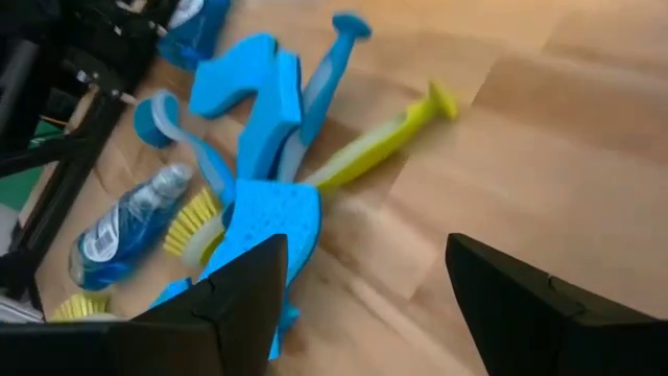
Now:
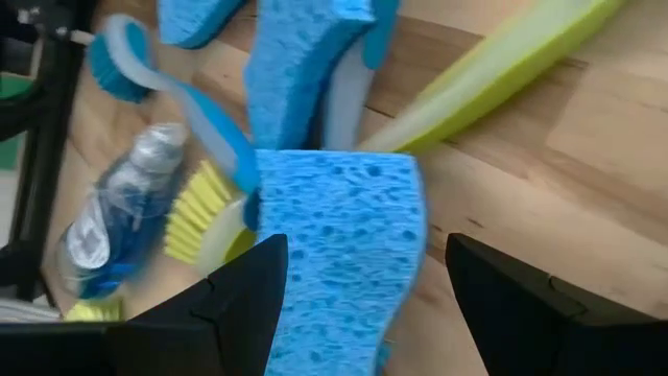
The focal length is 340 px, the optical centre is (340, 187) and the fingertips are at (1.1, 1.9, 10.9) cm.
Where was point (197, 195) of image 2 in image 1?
[194, 210]
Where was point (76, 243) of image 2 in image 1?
[91, 242]
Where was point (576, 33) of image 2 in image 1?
[400, 137]
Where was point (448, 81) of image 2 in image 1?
[339, 154]
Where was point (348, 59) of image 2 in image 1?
[292, 138]
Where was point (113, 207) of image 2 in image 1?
[130, 215]
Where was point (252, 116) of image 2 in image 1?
[238, 164]
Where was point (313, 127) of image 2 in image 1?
[271, 174]
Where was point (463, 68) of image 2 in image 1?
[347, 148]
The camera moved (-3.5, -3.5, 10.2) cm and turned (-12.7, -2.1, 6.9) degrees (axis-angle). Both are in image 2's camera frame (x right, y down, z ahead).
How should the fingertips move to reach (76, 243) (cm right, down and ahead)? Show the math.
In image 1: (91, 242)
Lens distortion: small
With the camera's turn undone = (91, 242) rotated by (12.7, 2.1, -6.9) degrees = (118, 193)
Disparity in y = 193 - 243 = -50 px
Pixels from centre = 193 - 187 = 6 px
Depth = (focal length * move down - pixels from centre * move ahead) / disparity = (340 * (-3.5) - 6 * 10.2) / (-50) = (-1190 - 61.2) / (-50) = -1251.2 / (-50) = 25.0 cm
Right of the camera: about -19.7 cm
Down from the camera: about 4.2 cm
Offset = (right, down, depth) - fingertips = (-19.7, 4.2, 25.0) - (1.1, 1.9, 10.9) = (-20.8, 2.3, 14.1) cm
If I closed now, would that point be between the fingertips? no
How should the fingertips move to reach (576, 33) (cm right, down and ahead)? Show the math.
In image 1: (400, 137)
Lens distortion: small
With the camera's turn undone = (400, 137) rotated by (12.7, 2.1, -6.9) degrees = (405, 47)
Disparity in x = 405 - 576 = -171 px
Pixels from centre = 405 - 340 = 65 px
Depth = (focal length * move right - pixels from centre * move ahead) / disparity = (340 * (-3.5) - 65 * 10.2) / (-171) = (-1190 - 663) / (-171) = -1853 / (-171) = 10.8 cm
Right of the camera = (x - centre x) * depth / focal length = (576 - 340) * 10.8 / 340 = 7.5 cm
Down from the camera = (y - centre y) * depth / focal length = (33 - 187) * 10.8 / 340 = -4.9 cm
Offset = (right, down, depth) - fingertips = (7.5, -4.9, 10.8) - (1.1, 1.9, 10.9) = (6.4, -6.8, -0.1) cm
If I closed now, would that point be between the fingertips? no
